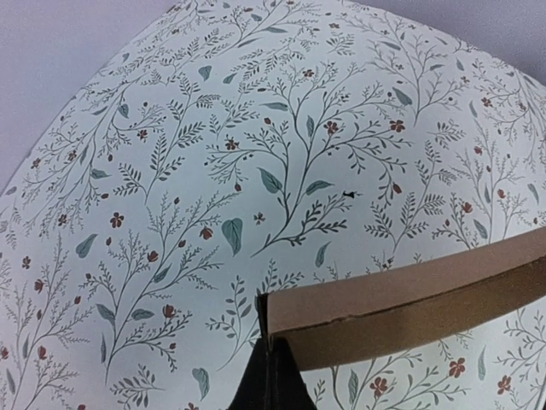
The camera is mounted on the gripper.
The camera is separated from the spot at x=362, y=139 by 288 mm.
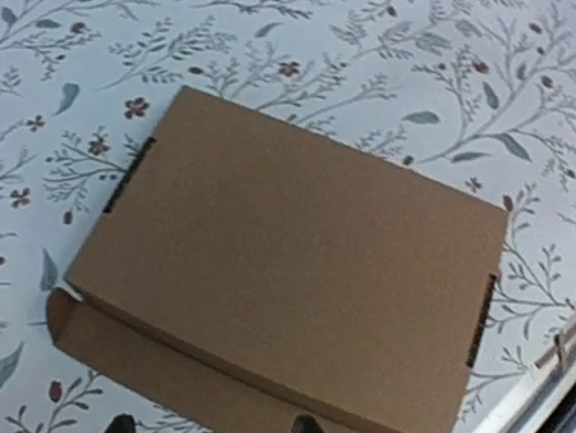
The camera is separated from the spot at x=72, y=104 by 315 mm.
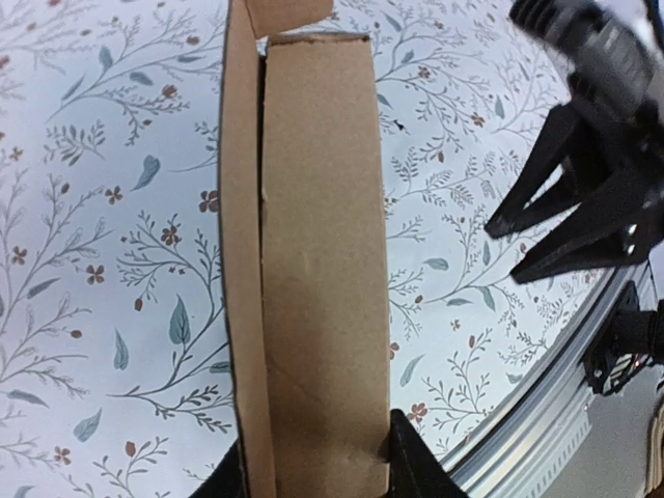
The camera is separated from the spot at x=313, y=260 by 84 mm.
